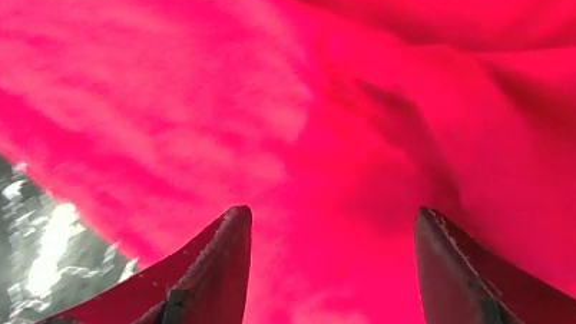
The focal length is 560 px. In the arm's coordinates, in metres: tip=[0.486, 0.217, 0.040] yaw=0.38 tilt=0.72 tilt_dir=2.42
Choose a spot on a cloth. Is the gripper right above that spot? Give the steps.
Cloth: at (337, 15)
Spot straight below the gripper: (363, 191)
Error right in the picture ≈ -0.006 m
Error up in the picture ≈ 0.052 m
Picture right, in the arm's axes = (cos(yaw), sin(yaw)) = (cos(0.38), sin(0.38)) = (0.929, 0.371)
Picture up, in the arm's axes = (-sin(yaw), cos(yaw)) = (-0.371, 0.929)
Move = error right * picture right + error up * picture up = -0.006 * (0.929, 0.371) + 0.052 * (-0.371, 0.929) = (-0.025, 0.046) m
Target = tip + move = (0.486, 0.217) + (-0.025, 0.046) = (0.461, 0.263) m
Distance to move = sqrt((-0.025)^2 + 0.046^2) = 0.052 m
Lined up (within 0.02 m)? 0.052 >= 0.02, so no
